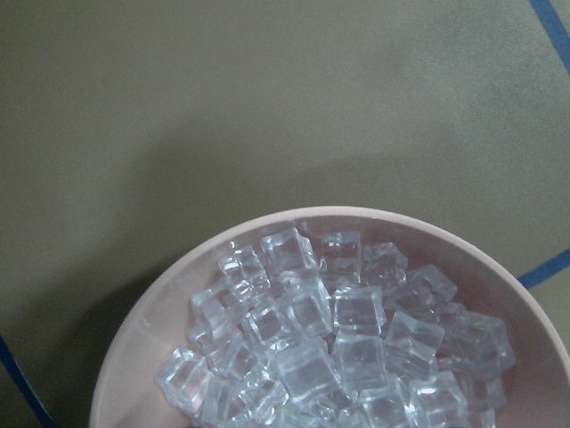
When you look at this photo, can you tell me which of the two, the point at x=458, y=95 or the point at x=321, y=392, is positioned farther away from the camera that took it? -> the point at x=458, y=95
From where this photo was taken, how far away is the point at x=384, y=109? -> approximately 25.2 centimeters
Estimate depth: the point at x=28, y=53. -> approximately 25.4 centimeters
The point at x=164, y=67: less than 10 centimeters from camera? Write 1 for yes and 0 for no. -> 0
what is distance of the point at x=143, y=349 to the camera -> approximately 19.2 centimeters
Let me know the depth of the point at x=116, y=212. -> approximately 26.1 centimeters
